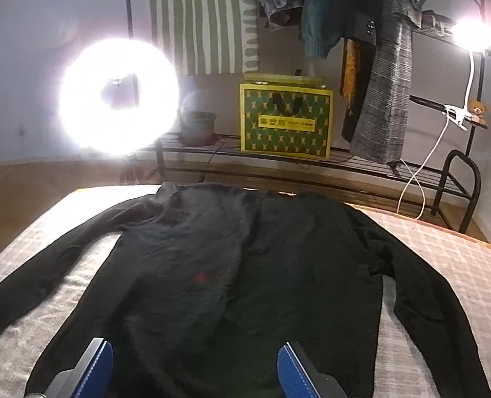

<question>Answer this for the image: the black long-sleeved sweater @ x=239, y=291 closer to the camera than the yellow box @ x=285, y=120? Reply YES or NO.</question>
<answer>YES</answer>
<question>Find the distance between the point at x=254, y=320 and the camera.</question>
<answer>Around 326 mm</answer>
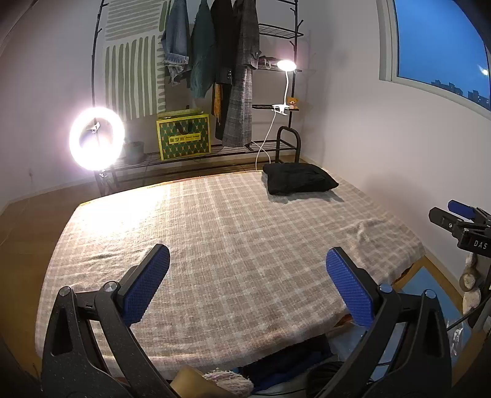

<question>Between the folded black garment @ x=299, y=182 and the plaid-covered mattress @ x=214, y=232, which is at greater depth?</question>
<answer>The folded black garment</answer>
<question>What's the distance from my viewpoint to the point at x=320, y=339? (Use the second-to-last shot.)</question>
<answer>Around 302 mm</answer>
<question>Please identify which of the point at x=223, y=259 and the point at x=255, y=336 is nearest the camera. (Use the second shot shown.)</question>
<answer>The point at x=255, y=336</answer>
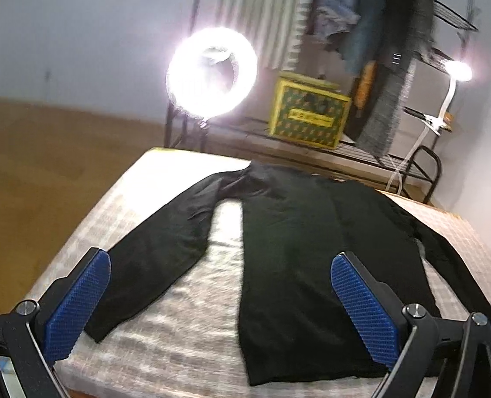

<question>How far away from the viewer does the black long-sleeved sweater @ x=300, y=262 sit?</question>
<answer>Around 423 mm</answer>
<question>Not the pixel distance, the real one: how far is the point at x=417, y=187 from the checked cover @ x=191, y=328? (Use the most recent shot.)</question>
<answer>Around 1697 mm</answer>
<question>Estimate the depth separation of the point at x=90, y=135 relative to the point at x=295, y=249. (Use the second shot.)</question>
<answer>Around 105 mm</answer>
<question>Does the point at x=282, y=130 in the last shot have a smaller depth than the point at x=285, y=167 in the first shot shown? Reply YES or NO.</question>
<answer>YES</answer>
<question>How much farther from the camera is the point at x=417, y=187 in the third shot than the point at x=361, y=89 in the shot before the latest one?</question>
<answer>562 mm</answer>
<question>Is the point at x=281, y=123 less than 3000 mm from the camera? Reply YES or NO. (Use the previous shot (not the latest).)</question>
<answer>YES</answer>
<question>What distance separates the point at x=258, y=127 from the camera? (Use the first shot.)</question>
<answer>Around 1032 mm</answer>
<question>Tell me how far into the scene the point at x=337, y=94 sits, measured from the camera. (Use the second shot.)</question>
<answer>Around 1141 mm</answer>
